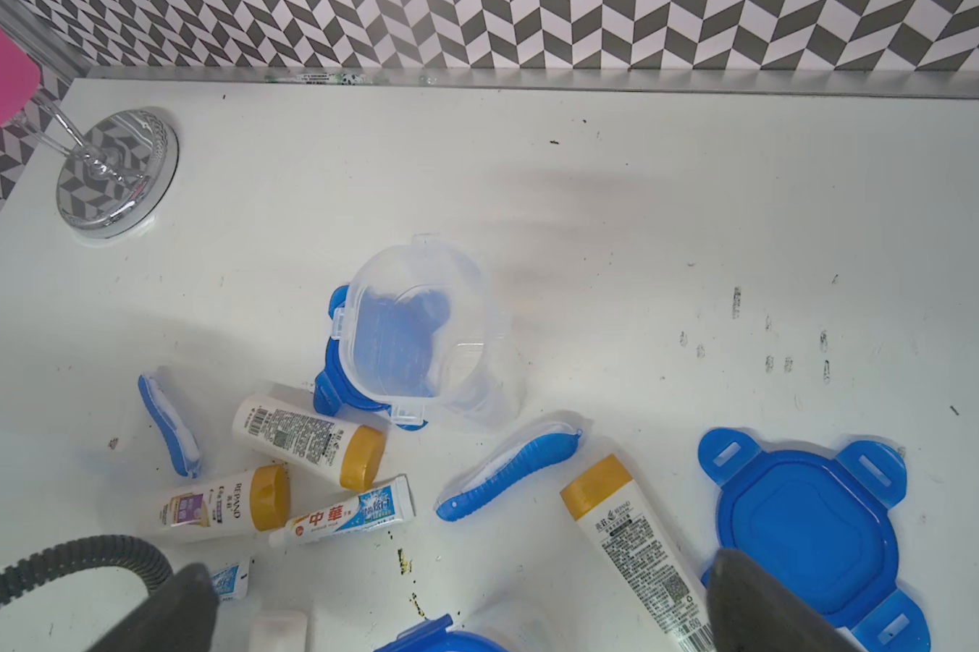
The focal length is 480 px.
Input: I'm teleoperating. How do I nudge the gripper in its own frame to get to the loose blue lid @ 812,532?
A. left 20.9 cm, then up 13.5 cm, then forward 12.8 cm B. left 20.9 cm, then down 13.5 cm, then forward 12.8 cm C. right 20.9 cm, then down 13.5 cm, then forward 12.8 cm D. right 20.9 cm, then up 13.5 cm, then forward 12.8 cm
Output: C. right 20.9 cm, then down 13.5 cm, then forward 12.8 cm
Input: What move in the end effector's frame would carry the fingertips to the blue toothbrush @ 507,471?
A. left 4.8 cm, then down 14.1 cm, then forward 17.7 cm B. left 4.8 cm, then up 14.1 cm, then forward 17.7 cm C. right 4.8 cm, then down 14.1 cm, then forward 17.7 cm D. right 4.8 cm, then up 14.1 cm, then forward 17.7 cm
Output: C. right 4.8 cm, then down 14.1 cm, then forward 17.7 cm
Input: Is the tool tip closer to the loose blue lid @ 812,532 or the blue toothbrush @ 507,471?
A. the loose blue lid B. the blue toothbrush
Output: B. the blue toothbrush
